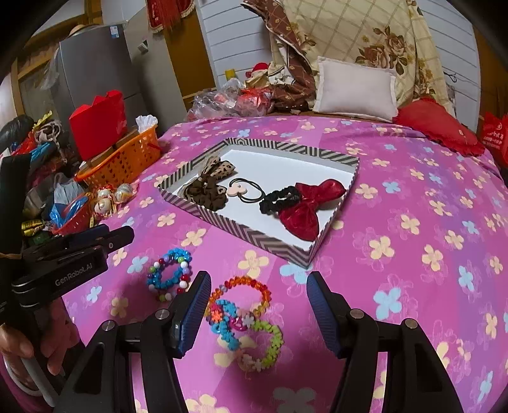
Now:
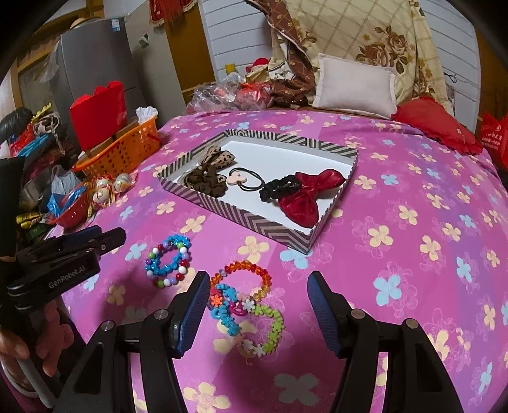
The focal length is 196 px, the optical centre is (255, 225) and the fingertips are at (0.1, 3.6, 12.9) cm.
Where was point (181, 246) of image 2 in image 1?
[181, 260]
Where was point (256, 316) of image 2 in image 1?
[255, 332]
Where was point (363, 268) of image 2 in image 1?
[363, 282]
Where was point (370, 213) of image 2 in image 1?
[372, 223]
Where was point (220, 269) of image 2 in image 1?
[220, 284]
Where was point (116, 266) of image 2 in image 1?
[119, 279]
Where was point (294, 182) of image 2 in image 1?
[294, 194]
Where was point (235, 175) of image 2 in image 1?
[235, 186]
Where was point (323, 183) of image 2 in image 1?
[324, 194]
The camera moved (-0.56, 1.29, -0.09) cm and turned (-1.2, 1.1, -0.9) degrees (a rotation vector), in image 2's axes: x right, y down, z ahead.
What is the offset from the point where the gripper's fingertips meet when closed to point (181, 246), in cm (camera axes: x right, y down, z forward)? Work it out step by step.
Match in image 1: (181, 260)
Lens distortion: small
Corrected for the turn = (181, 260) rotated by (1.2, -1.1, 0.9) degrees = (176, 255)
Shift in y = 255 - 246 = 9 px, too small to triangulate
Depth by eye ≈ 24.6 cm
Right of the camera ≈ -9.9 cm
Down from the camera ≈ 2.7 cm
From the fingertips = (right, down, depth) - fingertips = (-9.9, 2.7, 24.6) - (0.1, 3.6, 12.9) = (-10.0, -0.9, 11.7) cm
Between the fingers? no
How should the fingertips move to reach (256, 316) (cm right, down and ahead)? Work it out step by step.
Match in image 1: (255, 332)
Lens distortion: too large to triangulate
Depth by eye ≈ 18.2 cm
Right of the camera ≈ 0.1 cm
Down from the camera ≈ 9.1 cm
From the fingertips = (right, down, depth) - fingertips = (0.1, 9.1, 18.2) - (0.1, 3.6, 12.9) = (0.0, 5.5, 5.3) cm
Between the fingers? no
